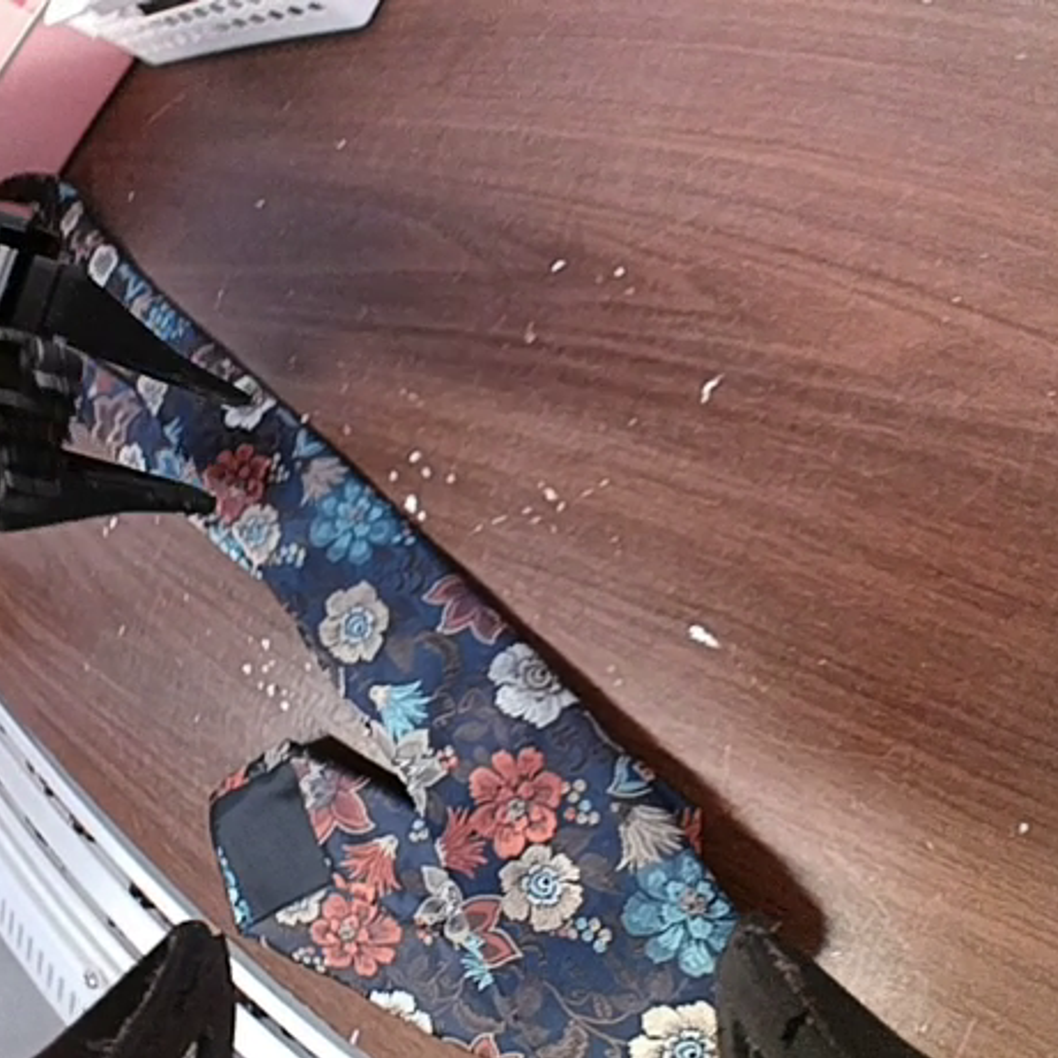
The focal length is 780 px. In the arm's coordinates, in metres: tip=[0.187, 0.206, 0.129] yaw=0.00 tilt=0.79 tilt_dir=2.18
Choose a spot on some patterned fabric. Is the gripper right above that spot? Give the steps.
Patterned fabric: pixel (525, 902)
Where the gripper would land: (678, 841)
Offset right in the image ≈ -0.040 m
Offset up in the image ≈ -0.017 m
Image right, in the arm's axes = (cos(yaw), sin(yaw)) = (cos(0.00), sin(0.00)) = (1.000, 0.000)
Image up, in the arm's axes = (-sin(yaw), cos(yaw)) = (0.000, 1.000)
Move = offset right · image right + offset up · image up = -0.040 · (1.000, 0.000) + (-0.017) · (0.000, 1.000) = (-0.040, -0.017) m
New position = tip + move = (0.187, 0.206) + (-0.040, -0.017) = (0.147, 0.189) m
Distance to move = √((-0.040)² + (-0.017)²) = 0.043 m
Lined up (within 0.02 m)? 0.043 ≥ 0.02, so no
